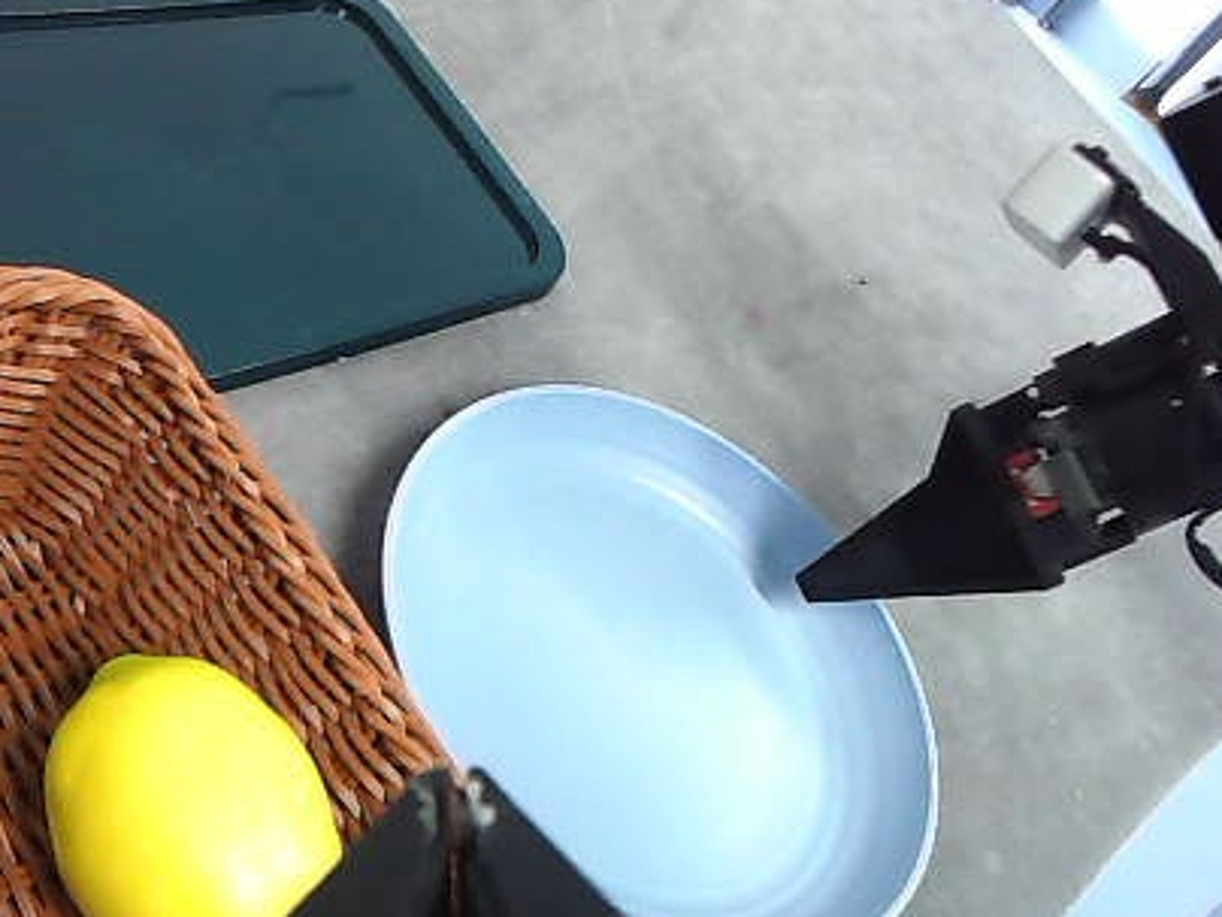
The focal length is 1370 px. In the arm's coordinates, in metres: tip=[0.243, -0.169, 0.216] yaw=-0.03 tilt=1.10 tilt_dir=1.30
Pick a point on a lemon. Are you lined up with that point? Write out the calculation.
Lemon: at (195, 818)
Going straight down, the gripper lands: below the image
Offset right in the image ≈ 0.007 m
Offset up in the image ≈ 0.068 m
Image right, in the arm's axes = (cos(yaw), sin(yaw)) = (cos(-0.03), sin(-0.03)) = (1.000, -0.030)
Image up, in the arm's axes = (-sin(yaw), cos(yaw)) = (0.030, 1.000)
Move = offset right × image right + offset up × image up = 0.007 × (1.000, -0.030) + 0.068 × (0.030, 1.000) = (0.009, 0.068) m
Target = tip + move = (0.243, -0.169) + (0.009, 0.068) = (0.252, -0.101) m
Length of the move = √(0.009² + 0.068²) = 0.069 m
Lined up (within 0.02 m)? 0.069 ≥ 0.02, so no
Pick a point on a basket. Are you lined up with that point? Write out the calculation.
Basket: at (13, 388)
Going straight down, the gripper lands: below the image
Offset right in the image ≈ -0.049 m
Offset up in the image ≈ 0.184 m
Image right, in the arm's axes = (cos(yaw), sin(yaw)) = (cos(-0.03), sin(-0.03)) = (1.000, -0.030)
Image up, in the arm's axes = (-sin(yaw), cos(yaw)) = (0.030, 1.000)
Move = offset right × image right + offset up × image up = -0.049 × (1.000, -0.030) + 0.184 × (0.030, 1.000) = (-0.043, 0.185) m
Target = tip + move = (0.243, -0.169) + (-0.043, 0.185) = (0.200, 0.016) m
Length of the move = √((-0.043)² + 0.185²) = 0.190 m
Lined up (within 0.02 m)? 0.190 ≥ 0.02, so no
